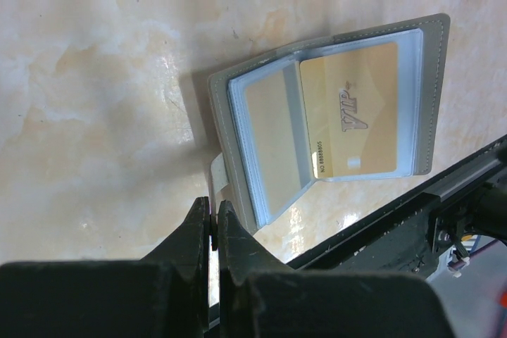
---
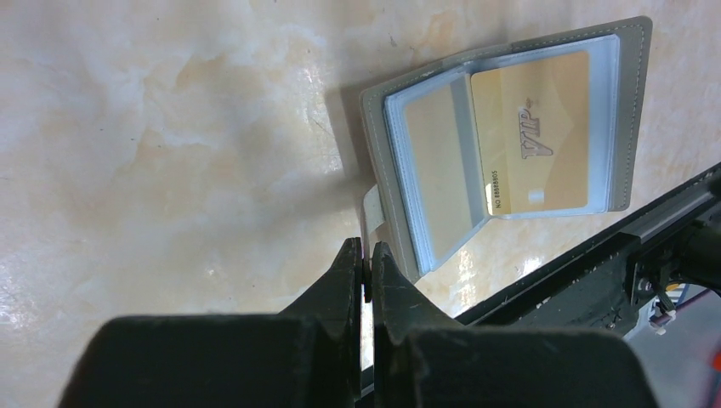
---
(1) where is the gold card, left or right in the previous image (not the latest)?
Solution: Right.
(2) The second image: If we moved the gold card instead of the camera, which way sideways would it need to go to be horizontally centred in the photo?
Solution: Left.
